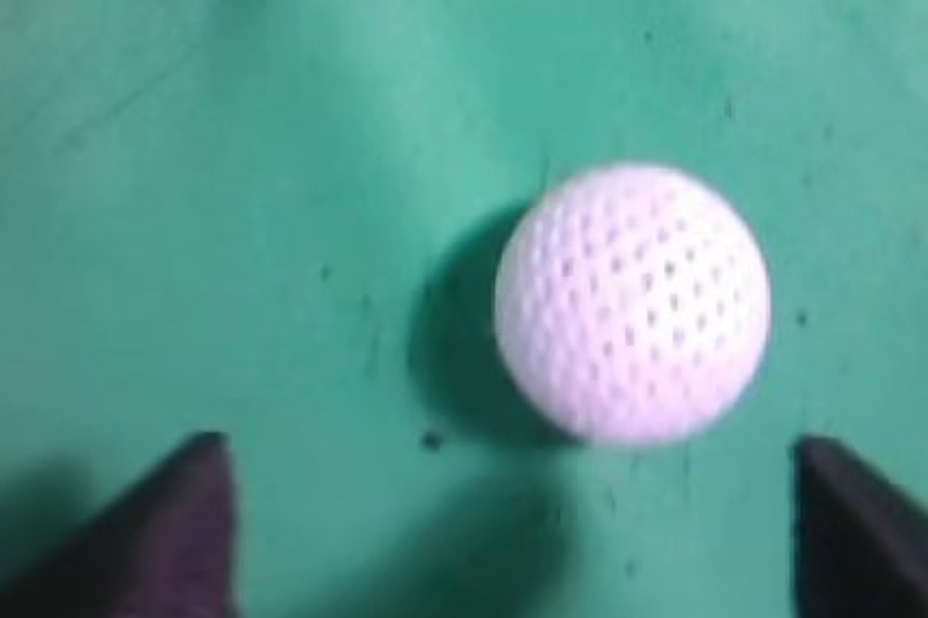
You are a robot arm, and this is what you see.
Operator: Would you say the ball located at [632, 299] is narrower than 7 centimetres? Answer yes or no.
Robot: yes
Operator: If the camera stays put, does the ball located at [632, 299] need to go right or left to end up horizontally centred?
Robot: left
